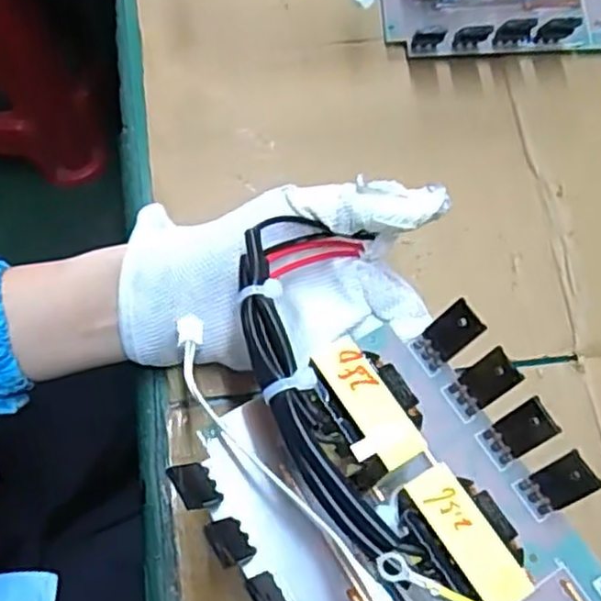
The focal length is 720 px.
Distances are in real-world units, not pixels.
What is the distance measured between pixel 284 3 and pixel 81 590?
0.353 m

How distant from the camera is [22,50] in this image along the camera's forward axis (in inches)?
38.43

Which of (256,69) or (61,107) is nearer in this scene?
(256,69)

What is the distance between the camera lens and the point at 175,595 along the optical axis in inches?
12.41

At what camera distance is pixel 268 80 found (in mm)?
406

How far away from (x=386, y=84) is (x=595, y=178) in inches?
4.82

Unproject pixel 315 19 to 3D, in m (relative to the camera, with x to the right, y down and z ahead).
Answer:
(0.007, -0.159, 0.419)

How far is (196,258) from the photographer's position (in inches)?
12.06

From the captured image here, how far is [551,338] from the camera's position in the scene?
0.361 metres

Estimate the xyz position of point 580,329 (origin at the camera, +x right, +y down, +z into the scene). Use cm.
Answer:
(13.6, 1.5, 36.4)

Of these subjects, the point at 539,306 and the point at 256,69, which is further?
the point at 256,69

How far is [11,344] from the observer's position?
0.323 metres

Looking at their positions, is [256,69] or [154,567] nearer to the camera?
[154,567]

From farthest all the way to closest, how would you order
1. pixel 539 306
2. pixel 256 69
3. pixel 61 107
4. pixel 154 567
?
pixel 61 107, pixel 256 69, pixel 539 306, pixel 154 567

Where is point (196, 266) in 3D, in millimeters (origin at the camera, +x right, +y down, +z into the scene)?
(-45, -14, 305)

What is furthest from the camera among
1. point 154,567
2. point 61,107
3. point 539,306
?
point 61,107

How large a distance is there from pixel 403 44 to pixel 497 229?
12.0 centimetres

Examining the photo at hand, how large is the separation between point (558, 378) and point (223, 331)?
164mm

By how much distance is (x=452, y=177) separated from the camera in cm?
38.9

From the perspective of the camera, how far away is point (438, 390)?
0.950ft

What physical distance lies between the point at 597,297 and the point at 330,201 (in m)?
0.165

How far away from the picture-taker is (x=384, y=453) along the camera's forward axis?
220mm

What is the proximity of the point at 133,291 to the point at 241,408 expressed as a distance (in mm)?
79
